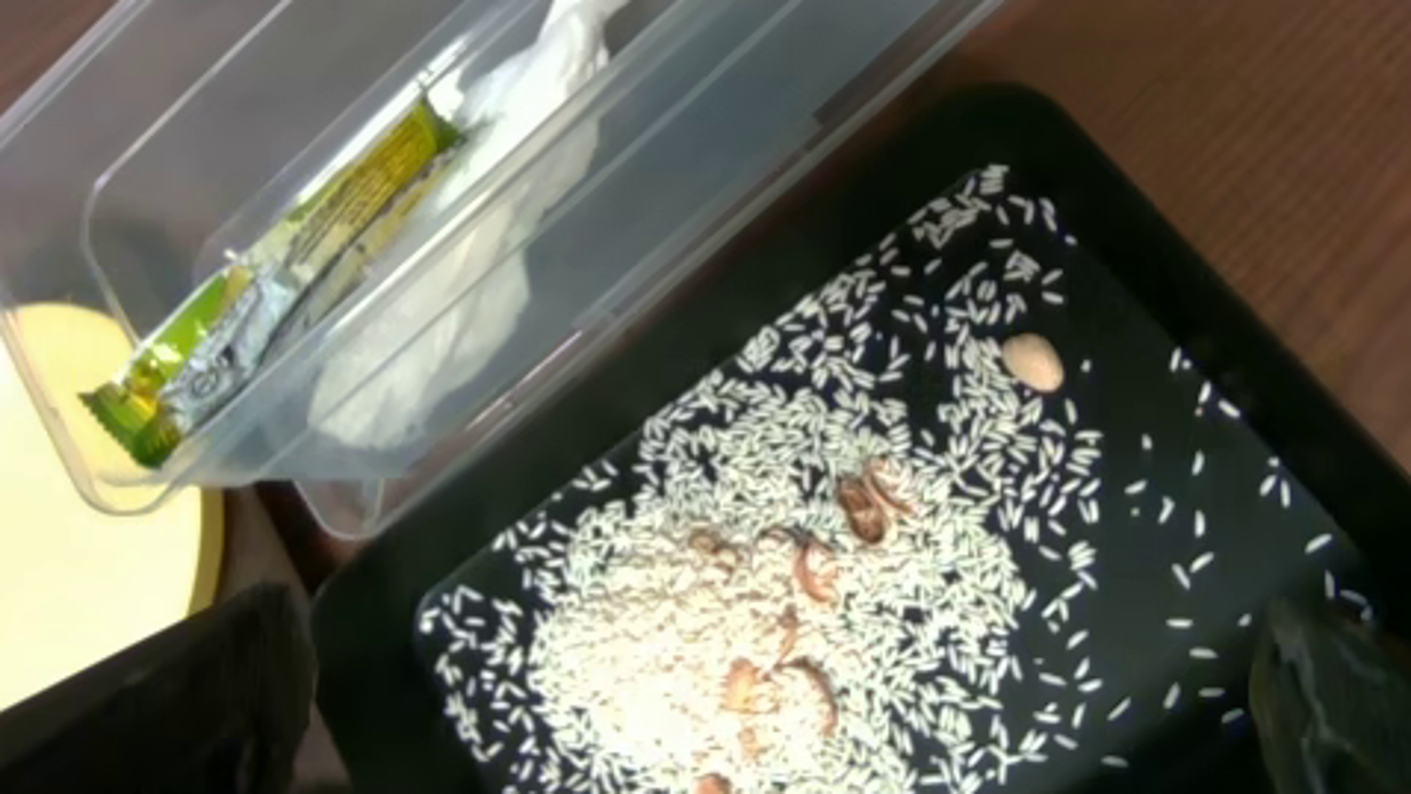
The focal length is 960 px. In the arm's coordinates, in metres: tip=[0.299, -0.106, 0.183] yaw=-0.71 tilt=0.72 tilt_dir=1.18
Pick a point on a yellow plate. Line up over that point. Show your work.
Yellow plate: pixel (1, 585)
Where the gripper would land: (954, 603)
Offset right in the image ≈ -0.354 m
Offset up in the image ≈ 0.000 m
Image right, in the arm's axes = (cos(yaw), sin(yaw)) = (cos(-0.71), sin(-0.71)) = (0.758, -0.652)
Image up, in the arm's axes = (-sin(yaw), cos(yaw)) = (0.652, 0.758)
Move = offset right · image right + offset up · image up = -0.354 · (0.758, -0.652) + 0.000 · (0.652, 0.758) = (-0.268, 0.231) m
Target = tip + move = (0.299, -0.106) + (-0.268, 0.231) = (0.031, 0.125) m
Distance to move = √((-0.268)² + 0.231²) = 0.354 m
Already lined up (within 0.02 m)? 0.354 ≥ 0.02, so no
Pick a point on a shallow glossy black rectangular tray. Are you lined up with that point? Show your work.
Shallow glossy black rectangular tray: pixel (1149, 308)
Where the gripper would land: (954, 603)
Offset right in the image ≈ 0.059 m
Offset up in the image ≈ 0.082 m
Image right, in the arm's axes = (cos(yaw), sin(yaw)) = (cos(-0.71), sin(-0.71)) = (0.758, -0.652)
Image up, in the arm's axes = (-sin(yaw), cos(yaw)) = (0.652, 0.758)
Move = offset right · image right + offset up · image up = 0.059 · (0.758, -0.652) + 0.082 · (0.652, 0.758) = (0.098, 0.024) m
Target = tip + move = (0.299, -0.106) + (0.098, 0.024) = (0.397, -0.082) m
Distance to move = √(0.098² + 0.024²) = 0.101 m
Lined up (within 0.02 m)? 0.101 ≥ 0.02, so no
